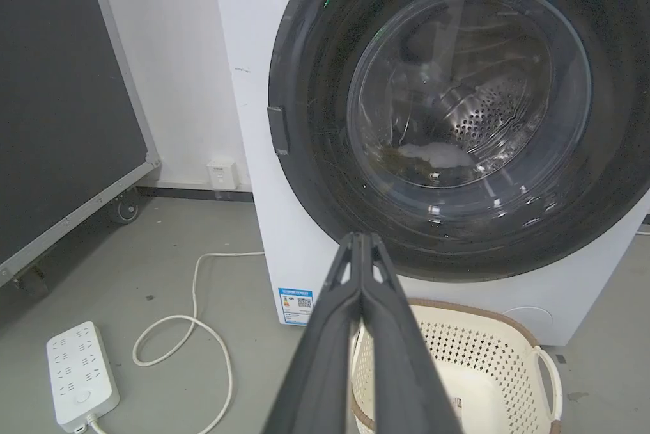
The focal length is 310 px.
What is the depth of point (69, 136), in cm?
78.5
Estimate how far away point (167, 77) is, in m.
0.967
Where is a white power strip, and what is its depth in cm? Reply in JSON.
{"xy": [84, 391], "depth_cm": 56.2}
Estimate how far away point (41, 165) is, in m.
0.716
